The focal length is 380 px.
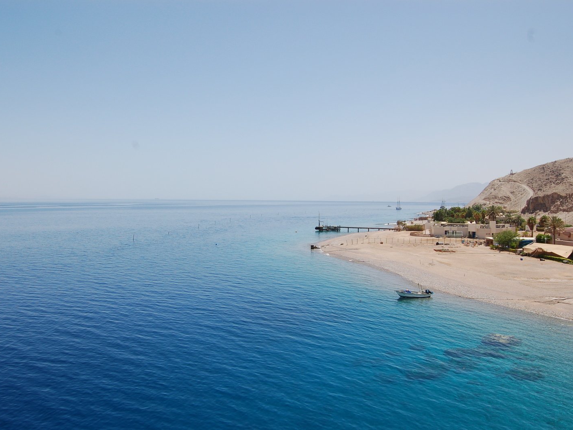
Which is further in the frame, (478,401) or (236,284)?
(236,284)

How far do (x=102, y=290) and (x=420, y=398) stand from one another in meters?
48.2

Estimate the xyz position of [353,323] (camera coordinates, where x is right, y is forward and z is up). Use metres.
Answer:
(8.07, 45.49, -13.10)

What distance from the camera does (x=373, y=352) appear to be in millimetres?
37087

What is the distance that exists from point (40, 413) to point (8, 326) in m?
20.4

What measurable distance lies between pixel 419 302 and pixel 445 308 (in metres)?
3.80

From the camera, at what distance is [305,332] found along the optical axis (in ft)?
137

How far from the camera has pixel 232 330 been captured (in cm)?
4161

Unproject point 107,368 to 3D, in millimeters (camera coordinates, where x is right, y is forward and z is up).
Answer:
(-15346, 32222, -13202)

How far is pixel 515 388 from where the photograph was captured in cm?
3092

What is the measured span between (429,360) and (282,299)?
2370 cm

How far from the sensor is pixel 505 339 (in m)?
40.9

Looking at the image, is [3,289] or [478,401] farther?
[3,289]

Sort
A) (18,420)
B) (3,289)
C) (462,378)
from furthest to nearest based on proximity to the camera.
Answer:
(3,289)
(462,378)
(18,420)

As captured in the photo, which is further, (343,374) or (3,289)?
(3,289)

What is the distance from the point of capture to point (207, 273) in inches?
2851

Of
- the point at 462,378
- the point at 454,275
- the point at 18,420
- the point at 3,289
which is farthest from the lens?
the point at 454,275

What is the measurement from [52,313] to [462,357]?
46943 mm

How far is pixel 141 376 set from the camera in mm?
30928

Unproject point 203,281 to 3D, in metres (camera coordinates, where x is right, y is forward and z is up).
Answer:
(-14.43, 65.54, -11.62)

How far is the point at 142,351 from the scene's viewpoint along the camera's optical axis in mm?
35630

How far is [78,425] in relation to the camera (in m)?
25.0

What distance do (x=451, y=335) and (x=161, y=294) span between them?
131 feet
